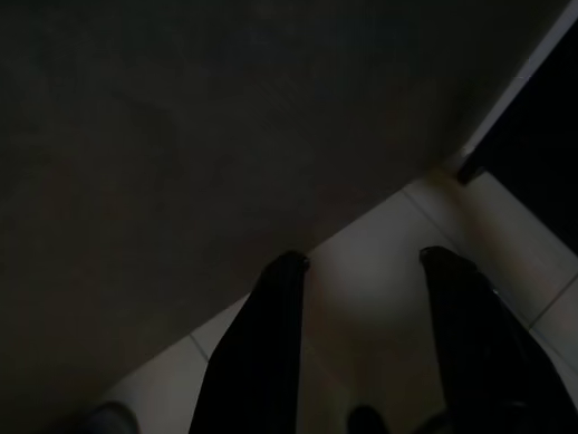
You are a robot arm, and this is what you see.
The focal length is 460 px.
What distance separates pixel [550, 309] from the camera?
Approximately 32.0 in.
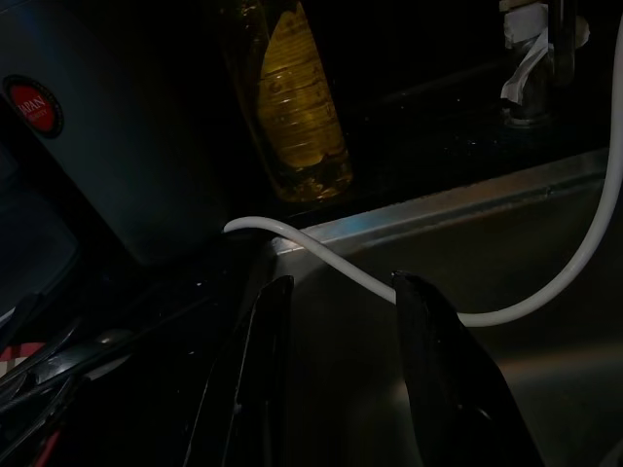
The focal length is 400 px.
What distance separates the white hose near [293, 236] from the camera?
Approximately 13.4 in.
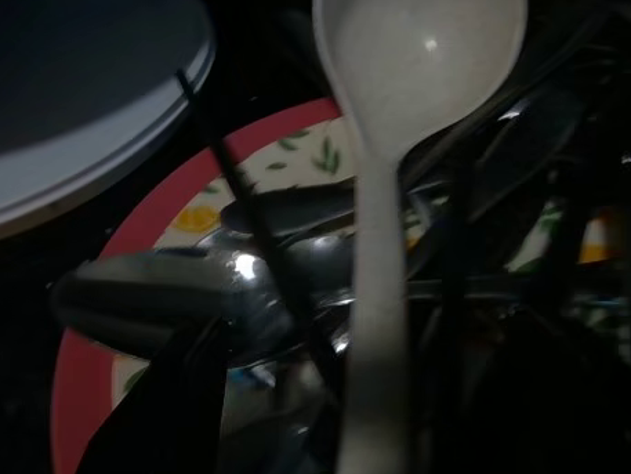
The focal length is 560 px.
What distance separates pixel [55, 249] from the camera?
Approximately 8.6 in.
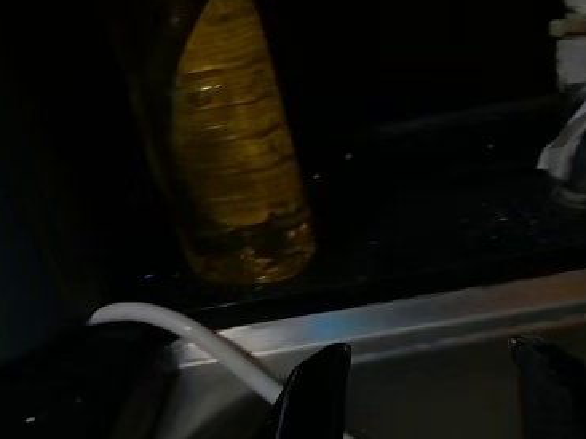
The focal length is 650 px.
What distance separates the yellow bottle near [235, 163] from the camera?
Approximately 14.3 in.
